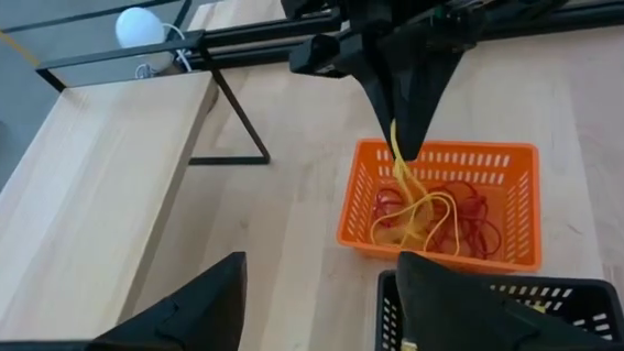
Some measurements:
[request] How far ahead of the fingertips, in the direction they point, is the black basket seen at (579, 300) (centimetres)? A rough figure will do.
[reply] 12 centimetres
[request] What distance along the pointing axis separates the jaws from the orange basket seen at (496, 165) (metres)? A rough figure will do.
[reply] 0.22 metres
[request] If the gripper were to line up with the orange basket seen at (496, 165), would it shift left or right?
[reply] right
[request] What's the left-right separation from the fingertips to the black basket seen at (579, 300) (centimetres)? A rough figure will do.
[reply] 20 centimetres right
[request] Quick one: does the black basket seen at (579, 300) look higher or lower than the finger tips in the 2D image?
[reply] lower
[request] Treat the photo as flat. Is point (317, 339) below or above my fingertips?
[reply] below
